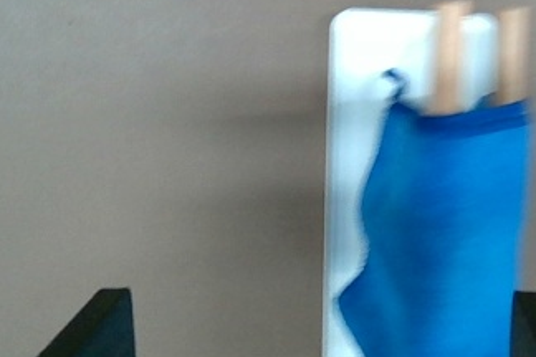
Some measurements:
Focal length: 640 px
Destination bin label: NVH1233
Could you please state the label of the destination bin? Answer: The destination bin label is NVH1233.
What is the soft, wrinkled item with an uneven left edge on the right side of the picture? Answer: A piece of cloth
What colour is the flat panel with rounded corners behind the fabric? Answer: The panel is white.
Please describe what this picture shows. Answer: The picture shows a piece of fabric held by two wooden pieces resembling clothespins in front of a white panel, against a plain greyish-brown surface, with dark gripper tips at the lower edges.
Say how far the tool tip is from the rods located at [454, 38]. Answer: Estimated at 15.8 cm.
